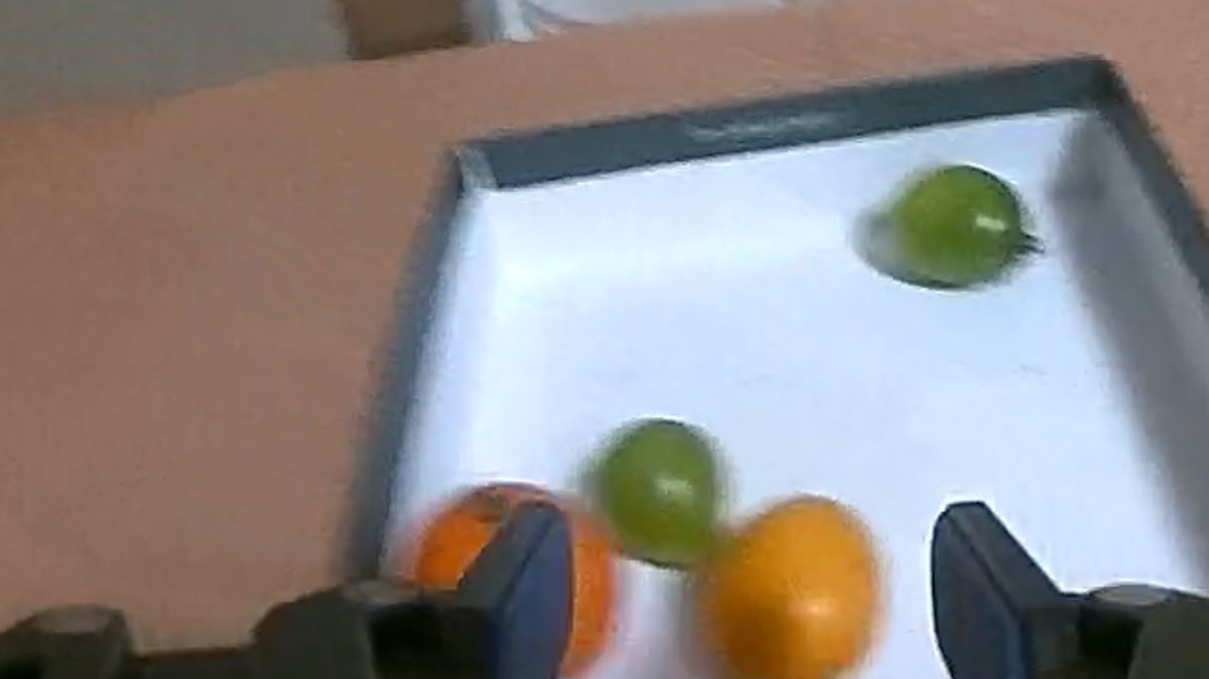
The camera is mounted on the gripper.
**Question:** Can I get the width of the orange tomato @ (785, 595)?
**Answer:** 3.5cm.

